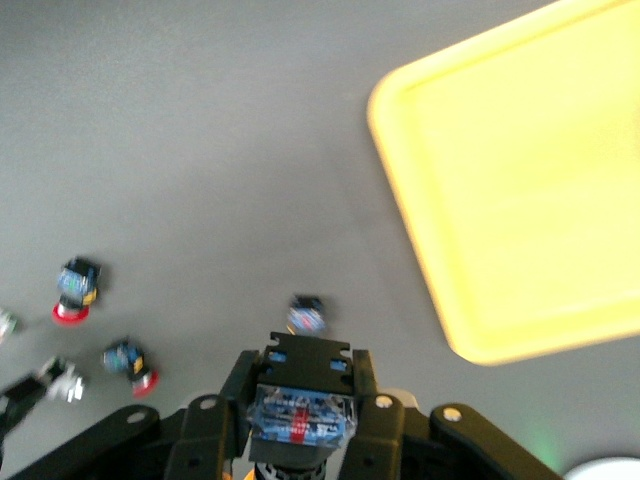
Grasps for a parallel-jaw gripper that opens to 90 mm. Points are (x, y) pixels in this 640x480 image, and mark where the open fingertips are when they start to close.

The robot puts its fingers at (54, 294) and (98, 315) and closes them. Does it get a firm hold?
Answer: Yes

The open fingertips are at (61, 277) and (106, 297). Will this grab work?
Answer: Yes

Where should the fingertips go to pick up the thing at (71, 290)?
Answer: [[51, 268], [113, 300]]

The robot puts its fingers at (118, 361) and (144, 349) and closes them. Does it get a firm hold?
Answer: Yes

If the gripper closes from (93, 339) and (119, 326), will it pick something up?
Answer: No

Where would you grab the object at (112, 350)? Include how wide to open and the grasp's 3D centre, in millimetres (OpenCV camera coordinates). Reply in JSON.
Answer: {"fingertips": [[117, 337], [158, 380]], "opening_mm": 88, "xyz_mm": [-254, 164, 531]}

